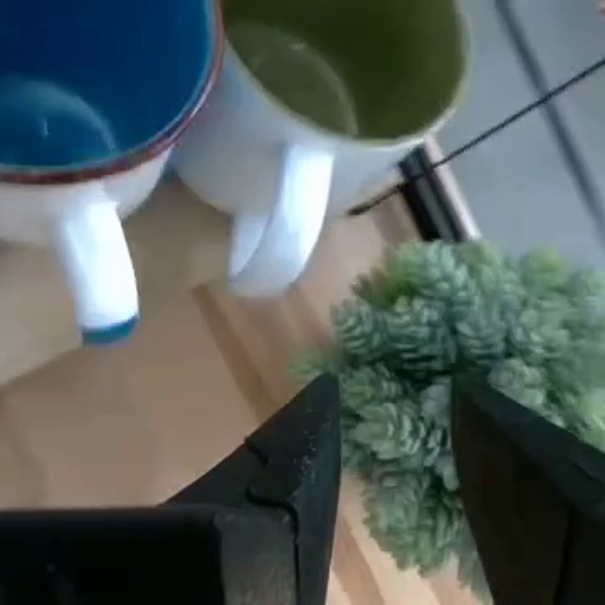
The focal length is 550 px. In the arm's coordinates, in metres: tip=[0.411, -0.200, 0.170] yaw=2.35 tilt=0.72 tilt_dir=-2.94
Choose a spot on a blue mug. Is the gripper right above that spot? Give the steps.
Blue mug: pixel (19, 101)
Going straight down, the gripper lands at: (215, 416)
Gap right in the image ≈ -0.090 m
Gap up in the image ≈ 0.108 m
Image right, in the arm's axes = (cos(yaw), sin(yaw)) = (cos(2.35), sin(2.35)) = (-0.703, 0.711)
Image up, in the arm's axes = (-sin(yaw), cos(yaw)) = (-0.711, -0.703)
Move = gap right × image right + gap up × image up = -0.090 × (-0.703, 0.711) + 0.108 × (-0.711, -0.703) = (-0.014, -0.140) m
Target = tip + move = (0.411, -0.200) + (-0.014, -0.140) = (0.397, -0.340) m
Distance to move = √((-0.014)² + (-0.140)²) = 0.141 m
Lined up (within 0.02 m)? 0.141 ≥ 0.02, so no
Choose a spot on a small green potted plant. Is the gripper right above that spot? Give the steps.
Small green potted plant: pixel (461, 310)
Going straight down, the gripper lands at: (215, 416)
Gap right in the image ≈ 0.061 m
Gap up in the image ≈ 0.036 m
Image right, in the arm's axes = (cos(yaw), sin(yaw)) = (cos(2.35), sin(2.35)) = (-0.703, 0.711)
Image up, in the arm's axes = (-sin(yaw), cos(yaw)) = (-0.711, -0.703)
Move = gap right × image right + gap up × image up = 0.061 × (-0.703, 0.711) + 0.036 × (-0.711, -0.703) = (-0.068, 0.018) m
Target = tip + move = (0.411, -0.200) + (-0.068, 0.018) = (0.343, -0.182) m
Distance to move = √((-0.068)² + 0.018²) = 0.070 m
Lined up (within 0.02 m)? 0.070 ≥ 0.02, so no
